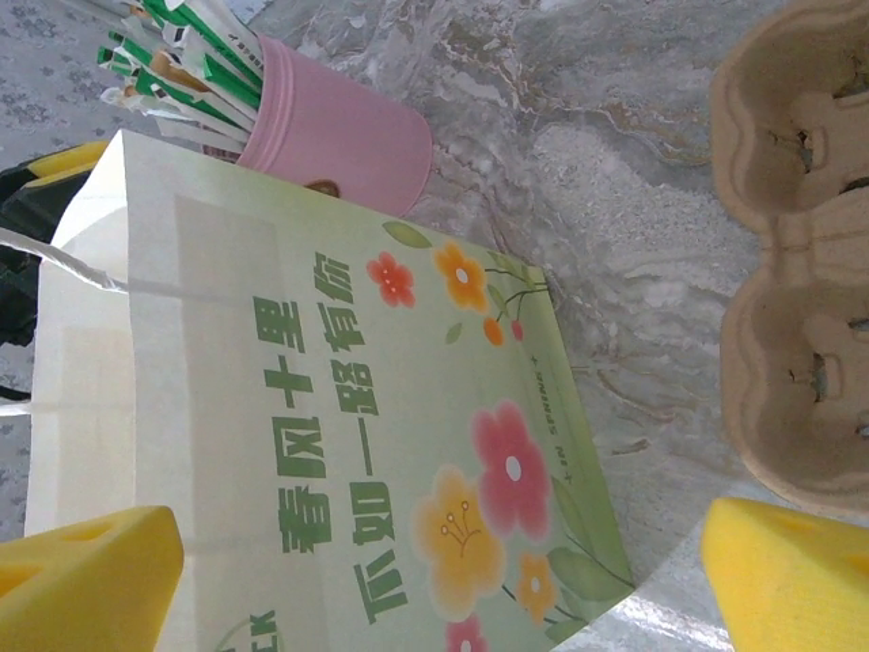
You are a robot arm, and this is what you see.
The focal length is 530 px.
Operator: If this photo were cut into a left photo and a right photo, which one, right or left, would the brown cup carrier mostly fit into?
A: right B: left
Robot: A
Operator: After flipping this image so left swaps with right, is the brown cup carrier on the left or right?
A: left B: right
Robot: A
